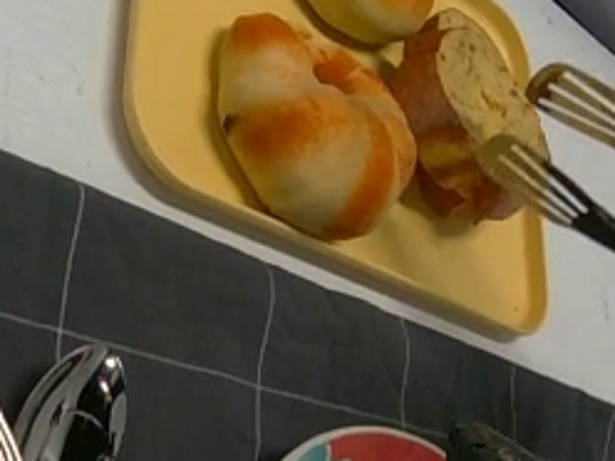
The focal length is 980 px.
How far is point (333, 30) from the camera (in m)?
0.50
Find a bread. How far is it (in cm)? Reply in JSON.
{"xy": [316, 127], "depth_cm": 40.7}
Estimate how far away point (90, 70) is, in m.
0.39
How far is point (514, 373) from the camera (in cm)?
54.7
